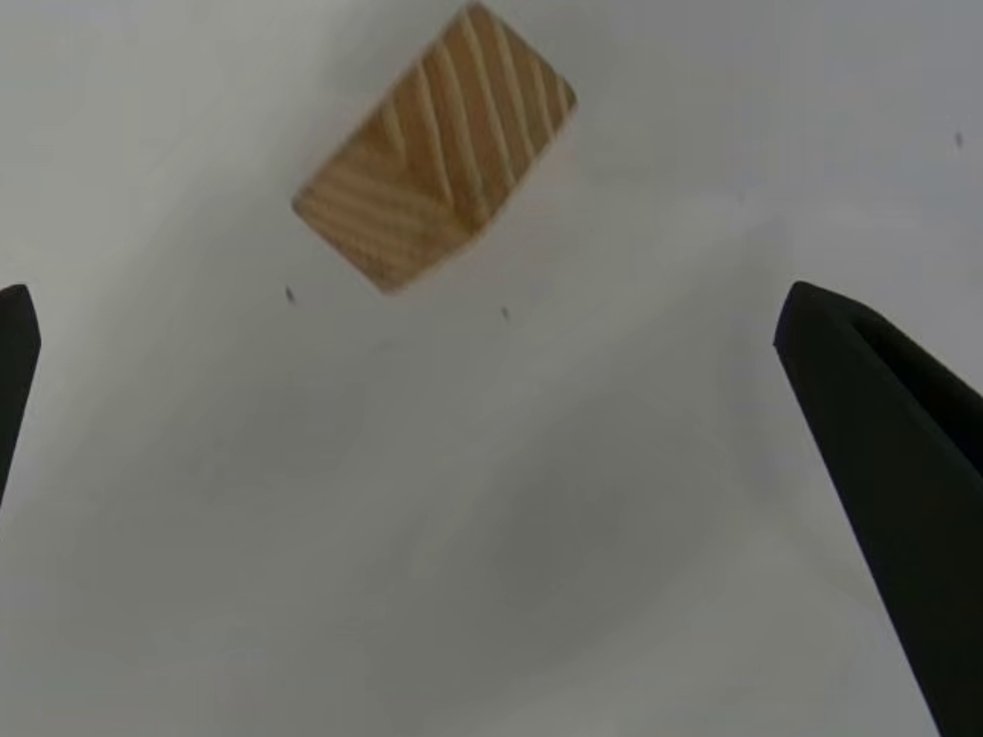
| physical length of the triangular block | 5 cm |
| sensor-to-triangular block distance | 15 cm |
